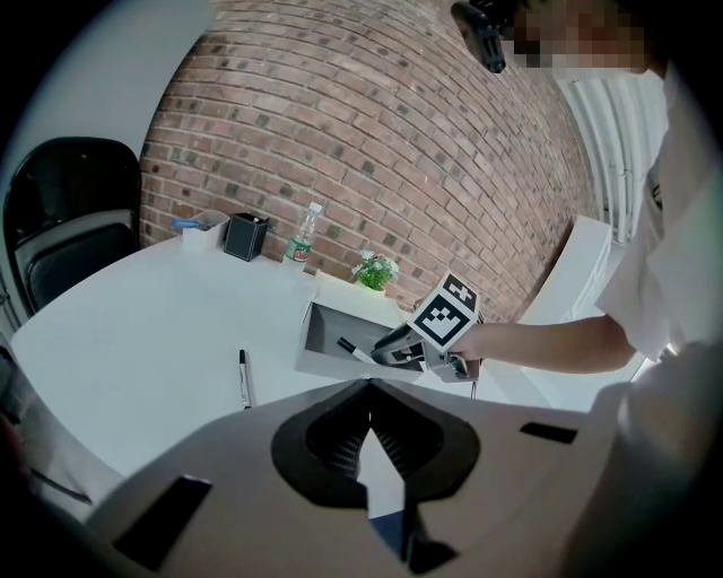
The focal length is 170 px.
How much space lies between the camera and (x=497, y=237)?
681 mm

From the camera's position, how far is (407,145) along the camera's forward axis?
450mm

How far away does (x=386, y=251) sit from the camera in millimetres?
620

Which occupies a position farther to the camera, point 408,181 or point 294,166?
point 408,181

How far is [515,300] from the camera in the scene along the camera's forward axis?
37.05 inches

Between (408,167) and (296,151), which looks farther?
(408,167)

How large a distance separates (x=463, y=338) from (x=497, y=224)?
2.450ft

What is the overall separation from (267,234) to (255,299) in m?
0.279

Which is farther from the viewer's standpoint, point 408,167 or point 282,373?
point 408,167

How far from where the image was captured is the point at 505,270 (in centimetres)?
79.0

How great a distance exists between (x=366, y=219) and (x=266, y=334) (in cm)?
46.2

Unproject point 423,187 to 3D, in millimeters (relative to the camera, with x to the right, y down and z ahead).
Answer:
(205, -367, 529)

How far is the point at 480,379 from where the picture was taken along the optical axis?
512 mm

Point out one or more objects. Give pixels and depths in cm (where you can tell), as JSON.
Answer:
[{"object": "black chair", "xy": [68, 225]}, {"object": "open grey box", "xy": [327, 333], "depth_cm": 35.2}, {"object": "potted plant", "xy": [374, 271], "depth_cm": 51.7}, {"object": "water bottle", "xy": [299, 237]}, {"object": "black pen cup", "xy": [244, 237], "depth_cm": 41.1}]

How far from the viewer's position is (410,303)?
0.756 metres

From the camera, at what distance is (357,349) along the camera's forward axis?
0.332 metres

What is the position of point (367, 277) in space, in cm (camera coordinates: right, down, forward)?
(0.9, -4.5, 51.8)

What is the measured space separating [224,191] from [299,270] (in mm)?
373
